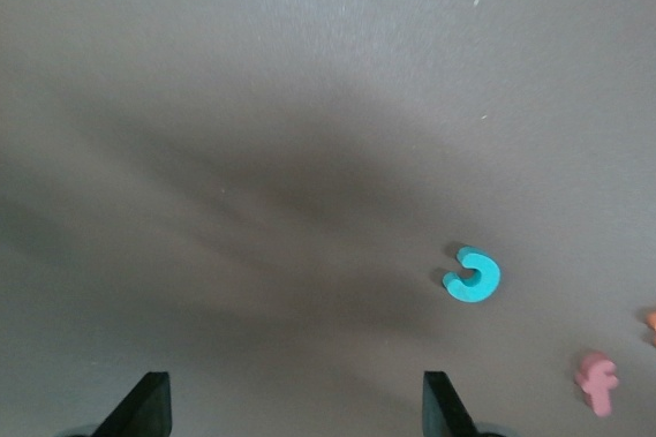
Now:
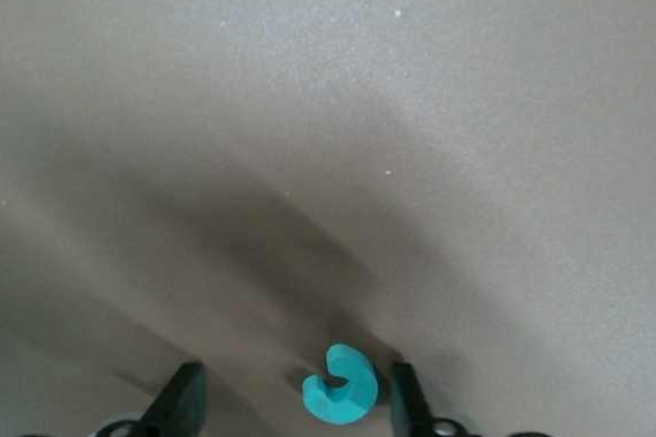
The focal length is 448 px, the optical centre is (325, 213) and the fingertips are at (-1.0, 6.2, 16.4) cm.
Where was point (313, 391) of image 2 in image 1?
[453, 282]
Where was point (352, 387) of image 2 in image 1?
[481, 274]
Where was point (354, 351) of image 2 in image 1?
[477, 249]
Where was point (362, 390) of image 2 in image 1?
[489, 274]
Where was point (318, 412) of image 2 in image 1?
[459, 296]
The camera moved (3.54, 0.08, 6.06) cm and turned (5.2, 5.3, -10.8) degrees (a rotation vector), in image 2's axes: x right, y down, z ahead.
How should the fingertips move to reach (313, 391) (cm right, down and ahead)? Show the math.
Match in image 1: (453, 282)
Lens distortion: small
Corrected for the turn = (453, 282) rotated by (-5.2, -5.3, 10.8) degrees = (393, 341)
Disparity in x = 393 − 313 = 80 px
Pixels from centre = 393 − 325 = 68 px
Depth = (focal length × move right − pixels from centre × move ahead) ÷ disparity = (448 × 3.54 − 68 × 6.06) ÷ 80 = (1585.92 − 412.08) ÷ 80 = 1173.84 ÷ 80 = 14.7 cm
Right of the camera = (x − centre x) × depth ÷ focal length = (313 − 325) × 14.7 ÷ 448 = -0.4 cm
Down from the camera = (y − centre y) × depth ÷ focal length = (391 − 213) × 14.7 ÷ 448 = 5.8 cm
Offset = (right, down, depth) − fingertips = (-0.4, 5.8, 14.7) − (-1.0, 6.2, 16.4) = (0.6, -0.4, -1.7) cm
If I closed now, would that point be between the fingertips? yes
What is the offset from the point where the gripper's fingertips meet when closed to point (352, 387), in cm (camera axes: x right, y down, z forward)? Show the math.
Match in image 1: (481, 274)
Lens distortion: small
Corrected for the turn = (481, 274) rotated by (-5.2, -5.3, 10.8) degrees = (421, 338)
Disparity in x = 421 − 352 = 69 px
Pixels from centre = 421 − 325 = 96 px
Depth = (focal length × move right − pixels from centre × move ahead) ÷ disparity = (448 × 3.54 − 96 × 6.06) ÷ 69 = (1585.92 − 581.76) ÷ 69 = 1004.16 ÷ 69 = 14.6 cm
Right of the camera = (x − centre x) × depth ÷ focal length = (352 − 325) × 14.6 ÷ 448 = 0.9 cm
Down from the camera = (y − centre y) × depth ÷ focal length = (387 − 213) × 14.6 ÷ 448 = 5.7 cm
Offset = (right, down, depth) − fingertips = (0.9, 5.7, 14.6) − (-1.0, 6.2, 16.4) = (1.9, -0.5, -1.8) cm
If I closed now, would that point be between the fingertips? yes
